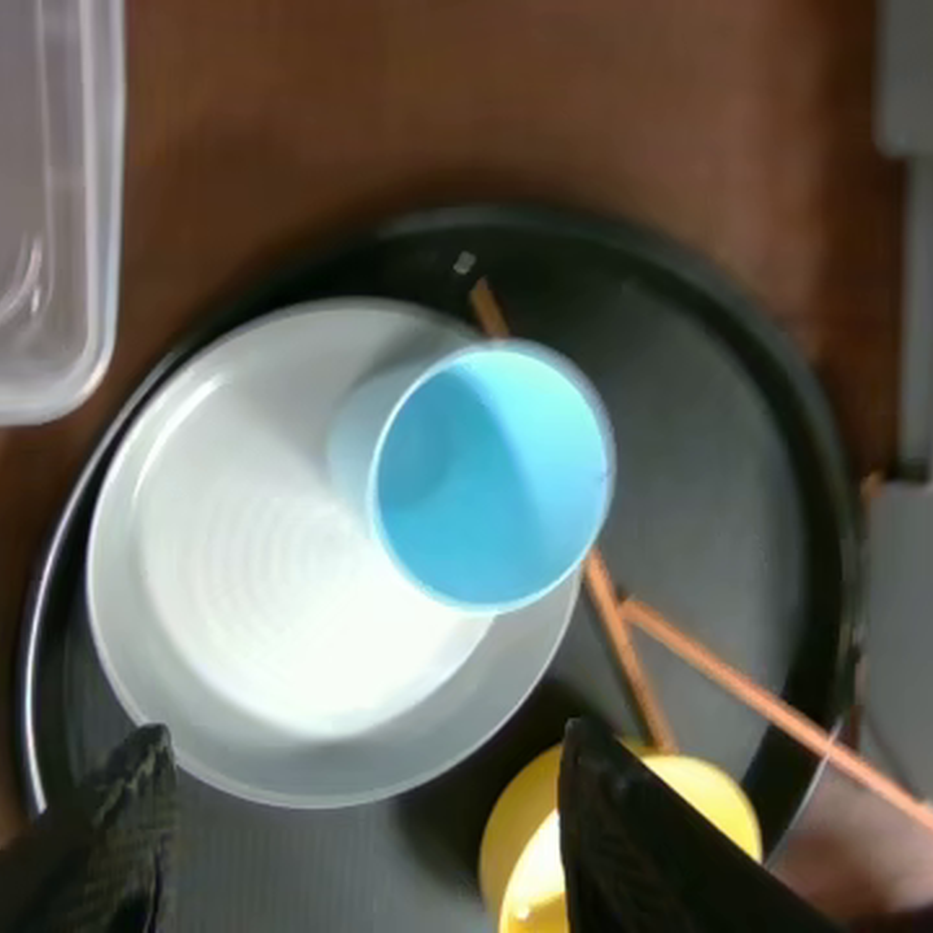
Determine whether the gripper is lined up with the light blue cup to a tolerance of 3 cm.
no
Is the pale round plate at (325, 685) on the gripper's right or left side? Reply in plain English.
It's left for the pale round plate.
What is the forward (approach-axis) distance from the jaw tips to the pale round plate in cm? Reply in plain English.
Roughly 19.1 cm ahead of the tips.
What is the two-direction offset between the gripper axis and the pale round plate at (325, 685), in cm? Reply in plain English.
Go 1.9 cm left and 15.2 cm down.
